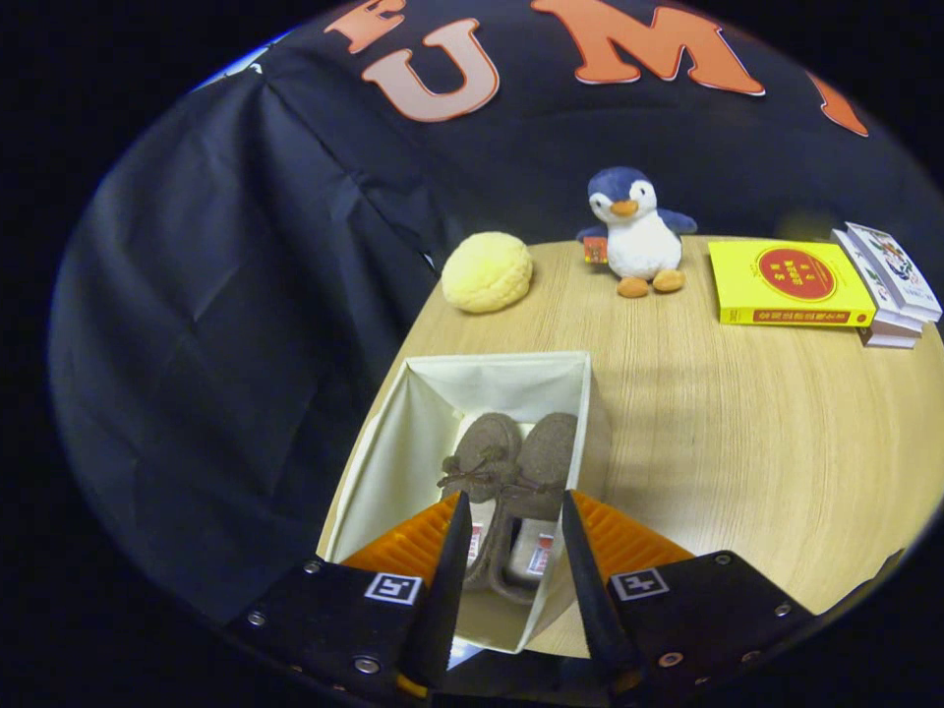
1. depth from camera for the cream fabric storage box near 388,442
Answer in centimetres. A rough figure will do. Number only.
31
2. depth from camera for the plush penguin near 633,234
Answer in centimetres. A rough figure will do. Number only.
43
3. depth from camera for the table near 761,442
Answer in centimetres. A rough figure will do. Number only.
29
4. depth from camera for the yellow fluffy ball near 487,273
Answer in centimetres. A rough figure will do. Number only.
53
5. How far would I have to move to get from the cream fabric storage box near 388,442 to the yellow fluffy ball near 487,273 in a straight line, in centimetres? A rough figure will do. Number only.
36
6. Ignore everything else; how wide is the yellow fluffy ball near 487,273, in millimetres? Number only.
163
